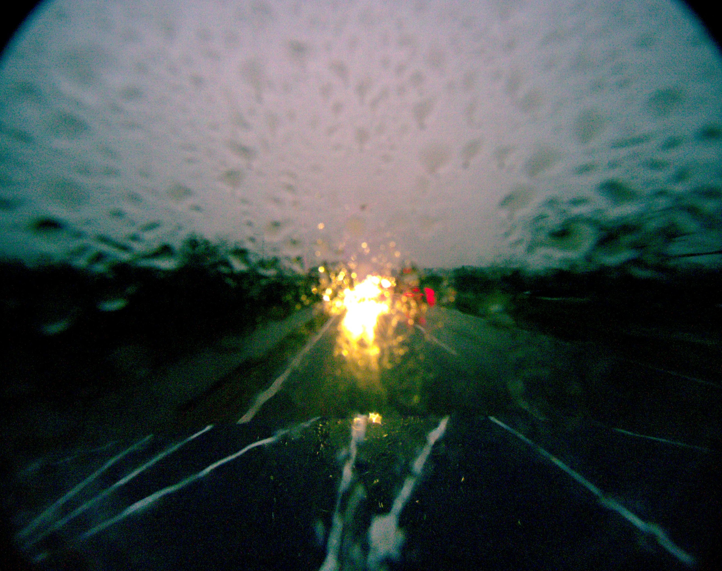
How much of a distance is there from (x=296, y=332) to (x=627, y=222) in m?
31.0

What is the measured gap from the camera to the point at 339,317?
43.5 feet

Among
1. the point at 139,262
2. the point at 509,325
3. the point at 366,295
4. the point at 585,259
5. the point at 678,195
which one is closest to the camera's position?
the point at 509,325

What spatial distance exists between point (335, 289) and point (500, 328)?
48396 millimetres

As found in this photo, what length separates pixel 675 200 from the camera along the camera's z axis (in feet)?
47.8

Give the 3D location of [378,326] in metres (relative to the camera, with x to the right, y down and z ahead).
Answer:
(0.65, 1.50, 10.07)

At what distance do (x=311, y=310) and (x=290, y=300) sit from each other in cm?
305

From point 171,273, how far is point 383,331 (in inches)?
1544

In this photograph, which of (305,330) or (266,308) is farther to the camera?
(266,308)

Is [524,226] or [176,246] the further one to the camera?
[176,246]

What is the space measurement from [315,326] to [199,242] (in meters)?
75.1

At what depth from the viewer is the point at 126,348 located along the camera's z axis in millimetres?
6416

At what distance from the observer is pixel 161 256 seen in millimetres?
54924

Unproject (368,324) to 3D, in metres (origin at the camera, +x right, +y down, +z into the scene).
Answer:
(0.27, 1.51, 10.50)

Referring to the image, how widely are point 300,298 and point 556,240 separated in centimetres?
2138

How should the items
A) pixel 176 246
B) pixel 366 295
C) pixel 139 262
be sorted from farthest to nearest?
pixel 176 246
pixel 139 262
pixel 366 295

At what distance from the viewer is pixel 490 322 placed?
1189cm

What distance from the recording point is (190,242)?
69.6 meters

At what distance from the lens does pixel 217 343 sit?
8508mm

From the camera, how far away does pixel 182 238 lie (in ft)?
225

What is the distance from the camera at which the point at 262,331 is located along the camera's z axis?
10592 mm

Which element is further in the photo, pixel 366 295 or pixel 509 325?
pixel 366 295

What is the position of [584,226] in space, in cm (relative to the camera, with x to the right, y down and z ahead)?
(1273, -353, 1454)
